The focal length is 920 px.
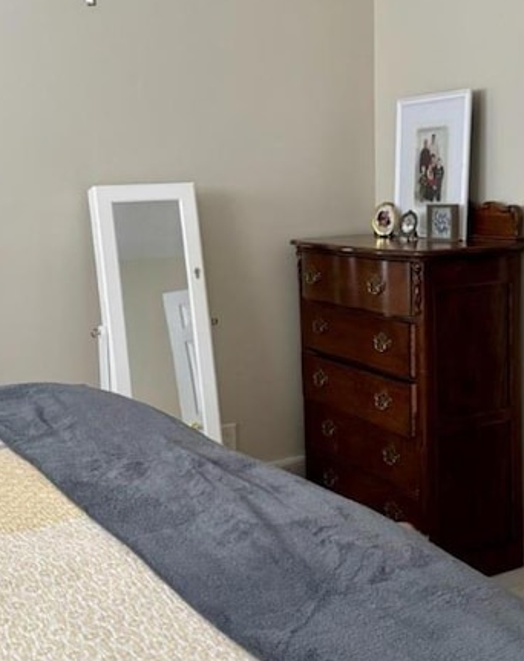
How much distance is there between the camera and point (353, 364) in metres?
3.42

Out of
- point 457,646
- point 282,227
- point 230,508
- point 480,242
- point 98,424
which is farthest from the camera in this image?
point 282,227

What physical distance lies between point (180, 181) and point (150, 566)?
7.78 feet

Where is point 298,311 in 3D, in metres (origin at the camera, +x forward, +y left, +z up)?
(3.88, -0.15, 0.08)

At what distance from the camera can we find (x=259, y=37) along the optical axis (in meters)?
3.61

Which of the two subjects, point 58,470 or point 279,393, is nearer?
point 58,470

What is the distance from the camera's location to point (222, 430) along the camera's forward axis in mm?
3741

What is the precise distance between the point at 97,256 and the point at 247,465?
67.3 inches

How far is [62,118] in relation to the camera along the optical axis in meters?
3.31

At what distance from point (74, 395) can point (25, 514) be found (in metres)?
0.73

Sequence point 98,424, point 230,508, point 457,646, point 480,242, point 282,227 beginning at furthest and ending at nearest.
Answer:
point 282,227 → point 480,242 → point 98,424 → point 230,508 → point 457,646

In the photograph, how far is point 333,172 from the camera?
3861mm

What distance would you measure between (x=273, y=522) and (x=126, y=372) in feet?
6.36

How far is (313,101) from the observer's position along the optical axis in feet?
12.4

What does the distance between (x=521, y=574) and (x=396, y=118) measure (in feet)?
6.10

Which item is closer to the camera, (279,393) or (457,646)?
(457,646)

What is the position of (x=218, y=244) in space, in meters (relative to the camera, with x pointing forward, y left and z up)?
(3.67, 0.17, 0.35)

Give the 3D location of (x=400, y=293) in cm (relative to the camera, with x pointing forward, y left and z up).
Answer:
(307, -47, 13)

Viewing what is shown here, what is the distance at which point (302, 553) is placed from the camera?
1383mm

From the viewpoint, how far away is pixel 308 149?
12.4 feet

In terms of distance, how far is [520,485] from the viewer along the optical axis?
3.30m

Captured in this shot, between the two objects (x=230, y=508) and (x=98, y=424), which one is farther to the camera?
(x=98, y=424)

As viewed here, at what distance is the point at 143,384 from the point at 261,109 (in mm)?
1199
